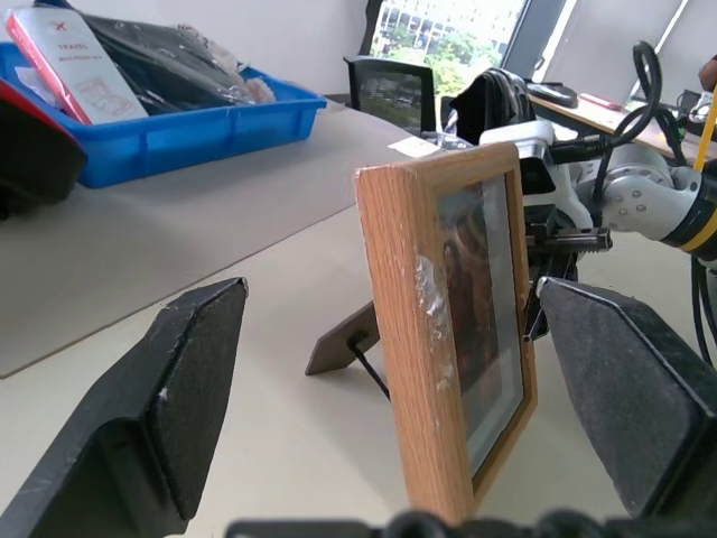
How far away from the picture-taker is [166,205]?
15.33 inches

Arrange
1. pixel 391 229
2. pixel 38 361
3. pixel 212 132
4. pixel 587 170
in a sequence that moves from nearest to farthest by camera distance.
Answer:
pixel 391 229 < pixel 38 361 < pixel 587 170 < pixel 212 132

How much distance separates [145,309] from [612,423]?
27.4 cm

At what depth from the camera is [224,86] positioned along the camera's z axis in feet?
1.745

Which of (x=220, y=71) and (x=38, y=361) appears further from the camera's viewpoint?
(x=220, y=71)

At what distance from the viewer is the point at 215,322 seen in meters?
0.083

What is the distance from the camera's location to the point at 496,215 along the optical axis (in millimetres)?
228

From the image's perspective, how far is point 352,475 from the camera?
0.222 metres

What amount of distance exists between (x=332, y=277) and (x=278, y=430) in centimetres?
15.3

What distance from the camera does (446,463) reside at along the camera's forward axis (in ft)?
0.565

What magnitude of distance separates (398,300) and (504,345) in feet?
0.338

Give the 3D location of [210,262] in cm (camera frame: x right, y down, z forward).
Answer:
(-11.3, -0.6, 33.8)

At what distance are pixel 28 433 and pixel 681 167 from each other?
44.1 cm

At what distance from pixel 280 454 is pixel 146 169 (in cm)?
31.0

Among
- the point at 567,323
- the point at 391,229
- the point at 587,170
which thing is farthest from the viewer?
the point at 587,170

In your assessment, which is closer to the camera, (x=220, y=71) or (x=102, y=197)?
(x=102, y=197)

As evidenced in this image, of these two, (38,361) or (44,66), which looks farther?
(44,66)

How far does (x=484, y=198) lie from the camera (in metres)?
0.215

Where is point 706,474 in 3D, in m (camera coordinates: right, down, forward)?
(0.048, 0.028, 0.060)

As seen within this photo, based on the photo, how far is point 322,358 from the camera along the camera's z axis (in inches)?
10.32

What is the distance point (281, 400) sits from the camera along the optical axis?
249 millimetres

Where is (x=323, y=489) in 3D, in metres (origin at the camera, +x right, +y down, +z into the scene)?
(-0.017, 0.106, 0.213)

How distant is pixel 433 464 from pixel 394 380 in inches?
1.46
